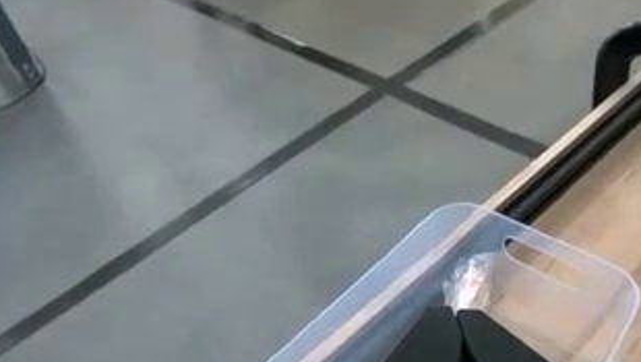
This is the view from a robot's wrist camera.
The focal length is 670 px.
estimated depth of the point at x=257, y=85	2.59 meters.
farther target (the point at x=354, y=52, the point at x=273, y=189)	The point at x=354, y=52.
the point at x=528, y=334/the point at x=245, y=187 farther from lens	The point at x=245, y=187.
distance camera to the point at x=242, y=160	2.23 meters.
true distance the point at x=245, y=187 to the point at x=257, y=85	0.62 meters.
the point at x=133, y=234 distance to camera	2.04 meters.
